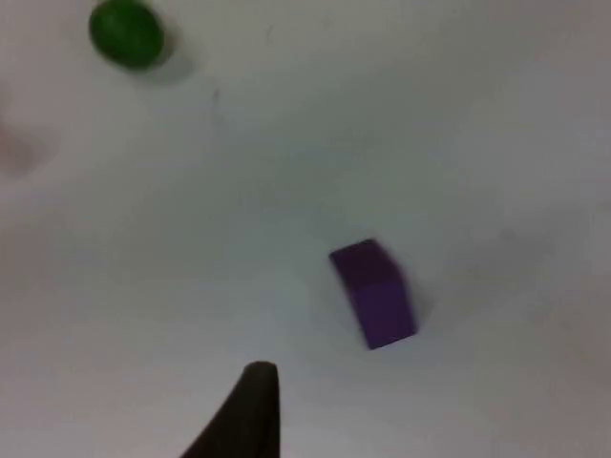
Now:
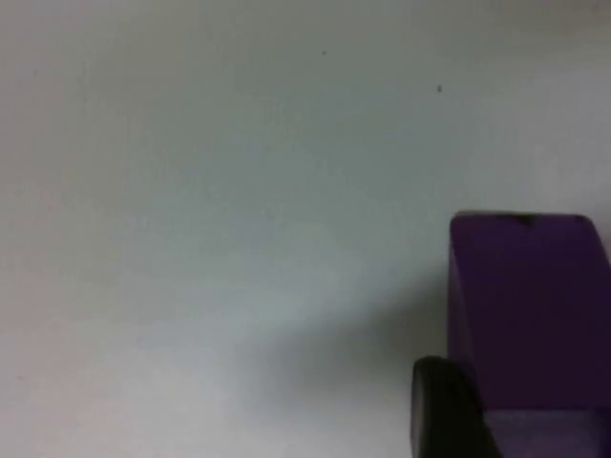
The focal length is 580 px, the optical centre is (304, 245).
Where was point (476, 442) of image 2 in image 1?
on the gripper
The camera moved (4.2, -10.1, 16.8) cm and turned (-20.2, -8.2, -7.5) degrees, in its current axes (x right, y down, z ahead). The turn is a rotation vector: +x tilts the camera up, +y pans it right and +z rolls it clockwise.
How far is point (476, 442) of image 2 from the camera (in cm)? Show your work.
In image 1: it moves with the camera, so can't triangulate
Estimated depth ≈ 8.2 cm
